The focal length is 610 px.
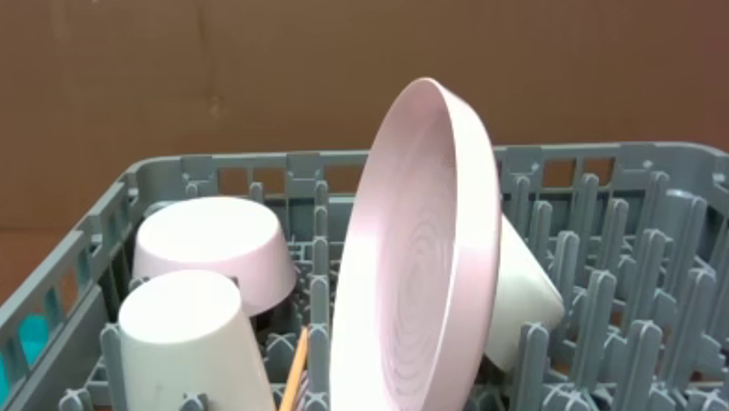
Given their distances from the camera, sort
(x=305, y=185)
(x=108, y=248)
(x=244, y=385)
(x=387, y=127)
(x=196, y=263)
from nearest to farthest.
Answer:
(x=244, y=385), (x=387, y=127), (x=196, y=263), (x=108, y=248), (x=305, y=185)

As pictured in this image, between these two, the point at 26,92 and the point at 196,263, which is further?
the point at 26,92

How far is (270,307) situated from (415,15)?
0.998 ft

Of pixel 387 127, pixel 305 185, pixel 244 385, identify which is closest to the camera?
pixel 244 385

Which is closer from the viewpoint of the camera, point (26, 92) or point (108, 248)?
point (108, 248)

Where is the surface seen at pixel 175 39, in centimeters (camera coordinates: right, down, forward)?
(-17.8, -15.5, 55.9)

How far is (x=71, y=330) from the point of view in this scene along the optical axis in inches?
13.58

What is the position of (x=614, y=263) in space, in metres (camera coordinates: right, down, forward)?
(0.188, 0.045, 0.487)

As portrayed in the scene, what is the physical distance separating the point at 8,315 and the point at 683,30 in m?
0.568

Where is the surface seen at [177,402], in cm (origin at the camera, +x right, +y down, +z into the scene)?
(-8.2, 8.7, 25.2)

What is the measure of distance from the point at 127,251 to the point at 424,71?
0.310 m

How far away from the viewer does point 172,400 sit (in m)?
0.252

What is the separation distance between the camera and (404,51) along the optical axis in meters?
0.567

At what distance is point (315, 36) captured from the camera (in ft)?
1.841

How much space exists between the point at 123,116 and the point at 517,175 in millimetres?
377

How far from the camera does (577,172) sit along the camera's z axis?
1.798 feet

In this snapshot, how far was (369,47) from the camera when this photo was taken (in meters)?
0.565

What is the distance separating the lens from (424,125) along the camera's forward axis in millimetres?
292

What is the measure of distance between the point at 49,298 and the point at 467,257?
0.846 feet

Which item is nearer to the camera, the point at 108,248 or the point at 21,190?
the point at 108,248

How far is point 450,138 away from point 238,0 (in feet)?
1.223

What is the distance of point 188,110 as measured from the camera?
583 mm

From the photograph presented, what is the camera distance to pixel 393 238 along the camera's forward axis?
33.6cm
